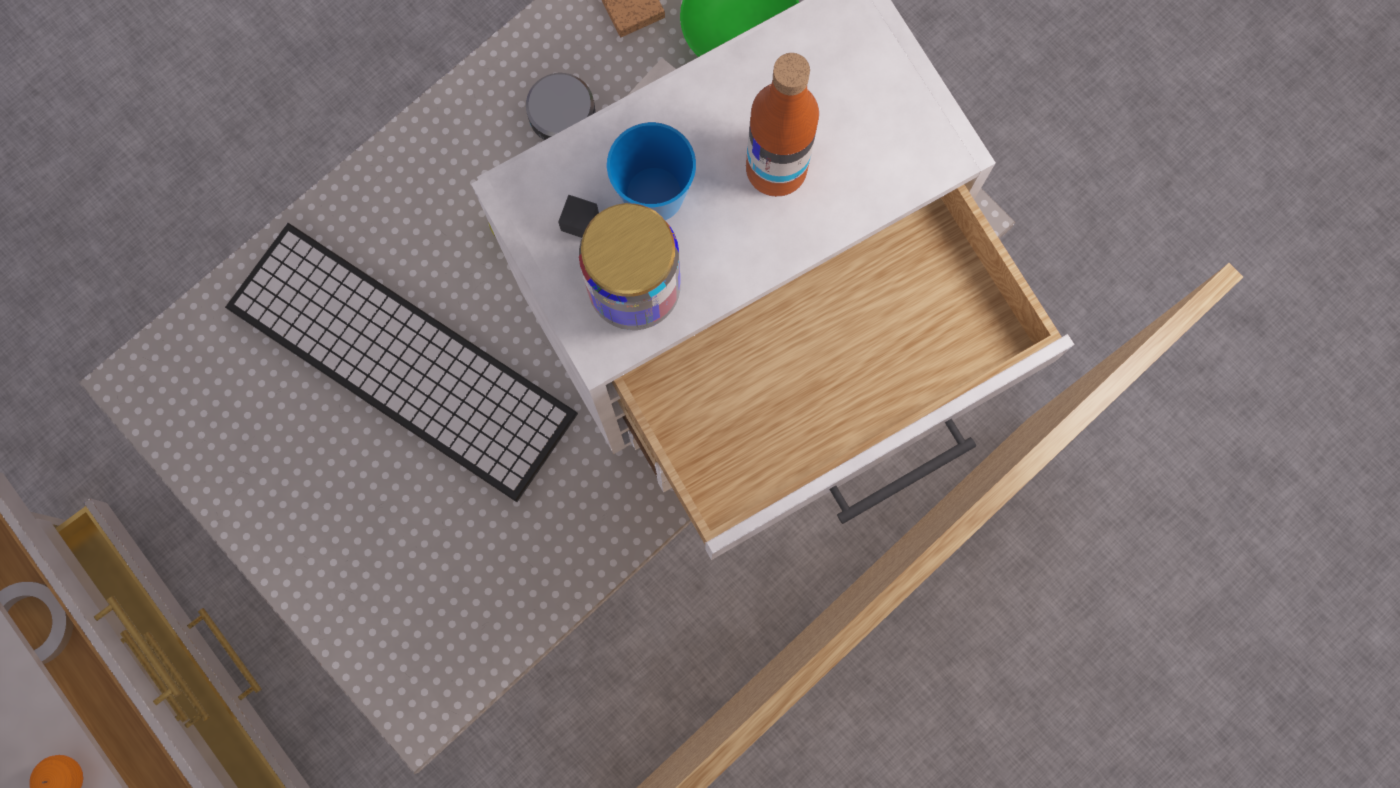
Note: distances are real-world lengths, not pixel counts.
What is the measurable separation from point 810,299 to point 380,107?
4.173ft

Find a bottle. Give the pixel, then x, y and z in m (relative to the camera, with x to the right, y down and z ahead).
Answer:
(782, 129), at (0.071, -0.227, 1.248)

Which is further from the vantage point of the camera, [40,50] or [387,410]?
[40,50]

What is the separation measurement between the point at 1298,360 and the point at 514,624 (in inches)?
56.30

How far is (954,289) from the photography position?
1482 mm

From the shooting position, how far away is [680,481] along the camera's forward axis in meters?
1.383

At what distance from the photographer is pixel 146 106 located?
8.181ft

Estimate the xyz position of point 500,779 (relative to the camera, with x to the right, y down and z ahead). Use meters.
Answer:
(-0.313, 0.604, 2.284)

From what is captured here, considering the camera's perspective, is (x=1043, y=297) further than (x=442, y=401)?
Yes

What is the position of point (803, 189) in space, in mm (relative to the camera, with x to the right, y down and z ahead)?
(100, -197, 1403)

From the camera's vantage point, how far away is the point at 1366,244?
8.038 ft

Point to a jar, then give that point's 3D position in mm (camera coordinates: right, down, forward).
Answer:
[631,266], at (-59, -110, 1254)

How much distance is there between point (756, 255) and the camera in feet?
4.563

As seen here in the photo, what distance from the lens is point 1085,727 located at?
7.547 feet

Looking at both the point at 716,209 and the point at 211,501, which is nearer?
the point at 716,209

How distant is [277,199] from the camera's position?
96.95 inches

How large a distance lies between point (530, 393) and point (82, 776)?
0.739 meters

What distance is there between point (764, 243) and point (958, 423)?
108.0 cm

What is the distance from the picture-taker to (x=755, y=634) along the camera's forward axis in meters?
2.327
